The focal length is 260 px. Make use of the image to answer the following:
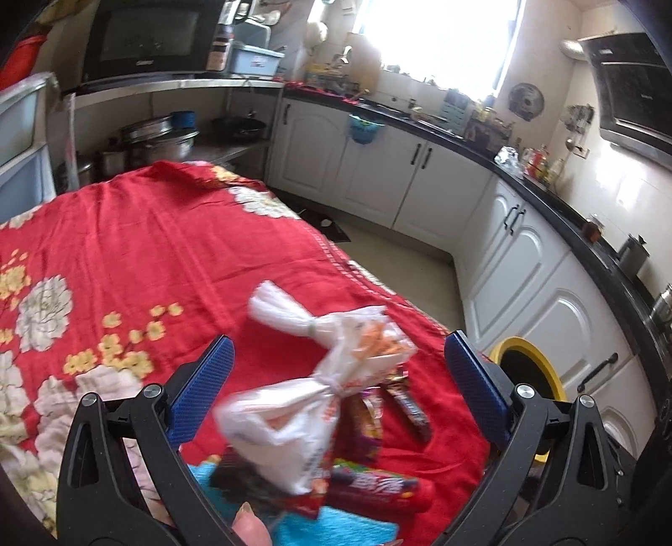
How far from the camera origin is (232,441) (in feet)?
0.391

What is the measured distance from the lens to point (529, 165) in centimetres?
118.1

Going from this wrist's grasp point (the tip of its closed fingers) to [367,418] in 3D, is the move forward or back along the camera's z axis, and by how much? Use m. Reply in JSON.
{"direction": "forward", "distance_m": 0.059}

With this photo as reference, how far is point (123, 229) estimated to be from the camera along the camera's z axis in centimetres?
28.8

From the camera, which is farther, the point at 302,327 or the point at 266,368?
the point at 302,327

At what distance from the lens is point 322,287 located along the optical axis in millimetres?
325

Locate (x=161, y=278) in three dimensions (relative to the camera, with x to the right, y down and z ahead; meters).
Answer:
(-0.206, 0.013, 0.255)

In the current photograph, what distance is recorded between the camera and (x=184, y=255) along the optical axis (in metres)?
0.293

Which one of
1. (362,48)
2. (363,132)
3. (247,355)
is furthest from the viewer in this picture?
(362,48)

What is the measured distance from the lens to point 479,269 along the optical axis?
1.104 metres

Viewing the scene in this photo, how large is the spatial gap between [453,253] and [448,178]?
1.564ft

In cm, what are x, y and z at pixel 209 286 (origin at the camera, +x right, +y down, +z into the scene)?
(-14.3, 2.2, 26.9)

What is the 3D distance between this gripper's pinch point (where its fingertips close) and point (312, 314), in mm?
158

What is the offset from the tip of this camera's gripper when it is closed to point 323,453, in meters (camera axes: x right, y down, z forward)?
(-0.008, 0.090, 0.010)

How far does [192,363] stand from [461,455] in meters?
0.263

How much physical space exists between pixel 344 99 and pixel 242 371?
139.4 cm

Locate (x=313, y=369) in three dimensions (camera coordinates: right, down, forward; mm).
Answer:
(-21, 99, 238)

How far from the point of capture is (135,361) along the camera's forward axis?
0.577 ft

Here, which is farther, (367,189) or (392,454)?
(367,189)

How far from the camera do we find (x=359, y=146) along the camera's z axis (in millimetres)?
1308

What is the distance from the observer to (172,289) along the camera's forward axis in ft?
0.818

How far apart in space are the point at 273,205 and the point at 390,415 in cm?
39.7

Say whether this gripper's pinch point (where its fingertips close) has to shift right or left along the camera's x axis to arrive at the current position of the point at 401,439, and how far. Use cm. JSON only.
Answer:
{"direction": "right", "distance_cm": 6.1}

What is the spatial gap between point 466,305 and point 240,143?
4.611 feet

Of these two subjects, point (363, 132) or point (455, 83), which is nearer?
point (363, 132)

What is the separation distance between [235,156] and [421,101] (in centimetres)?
132.5

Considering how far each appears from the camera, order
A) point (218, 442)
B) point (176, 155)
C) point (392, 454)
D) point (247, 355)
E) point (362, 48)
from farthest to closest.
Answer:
point (362, 48) > point (176, 155) > point (247, 355) > point (392, 454) > point (218, 442)
